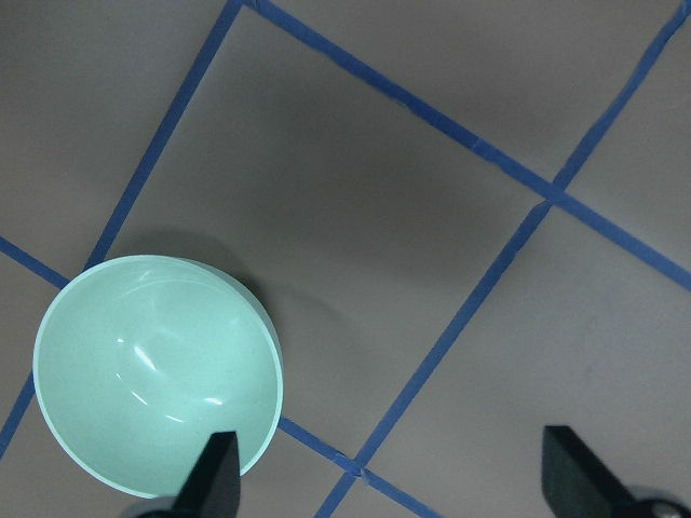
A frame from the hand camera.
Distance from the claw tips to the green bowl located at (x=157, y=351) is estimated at 8.7 inches.
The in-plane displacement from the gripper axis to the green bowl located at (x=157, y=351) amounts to 5.5 inches to the left and 0.9 inches down.
